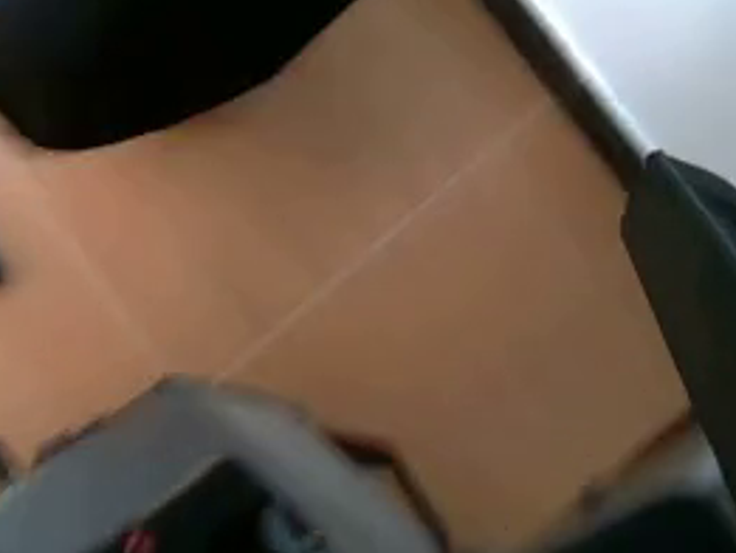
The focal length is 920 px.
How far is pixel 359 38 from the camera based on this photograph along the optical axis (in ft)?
4.945

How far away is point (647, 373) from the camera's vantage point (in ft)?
5.264

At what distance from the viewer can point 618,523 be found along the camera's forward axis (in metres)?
0.430

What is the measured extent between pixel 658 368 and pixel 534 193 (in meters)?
0.355

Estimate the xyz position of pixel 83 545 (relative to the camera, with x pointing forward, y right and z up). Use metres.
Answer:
(0.902, -0.283, -0.267)

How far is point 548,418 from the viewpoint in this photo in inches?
59.03

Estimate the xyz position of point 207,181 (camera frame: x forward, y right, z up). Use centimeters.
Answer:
(134.0, -23.7, 14.1)

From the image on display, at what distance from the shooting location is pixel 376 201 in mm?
1447

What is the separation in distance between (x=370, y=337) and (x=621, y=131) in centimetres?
54.5

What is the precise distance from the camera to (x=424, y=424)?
55.11 inches

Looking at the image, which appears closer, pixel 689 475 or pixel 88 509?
pixel 689 475

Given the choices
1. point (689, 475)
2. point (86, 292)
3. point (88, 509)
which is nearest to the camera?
point (689, 475)

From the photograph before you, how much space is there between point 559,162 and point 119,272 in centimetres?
78.1

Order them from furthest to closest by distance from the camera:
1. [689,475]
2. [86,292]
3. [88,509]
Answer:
[86,292] → [88,509] → [689,475]

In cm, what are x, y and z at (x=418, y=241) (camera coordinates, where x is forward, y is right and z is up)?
(146.4, 7.4, 5.8)

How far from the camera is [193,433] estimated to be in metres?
0.988

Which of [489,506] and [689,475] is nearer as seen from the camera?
[689,475]

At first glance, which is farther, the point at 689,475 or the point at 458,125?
the point at 458,125

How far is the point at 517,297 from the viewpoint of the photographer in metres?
1.522

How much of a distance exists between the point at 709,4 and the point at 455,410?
672 mm

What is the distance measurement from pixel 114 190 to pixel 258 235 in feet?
0.724

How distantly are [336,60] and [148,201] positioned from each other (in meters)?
0.402

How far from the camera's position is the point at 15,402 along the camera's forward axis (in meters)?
1.179
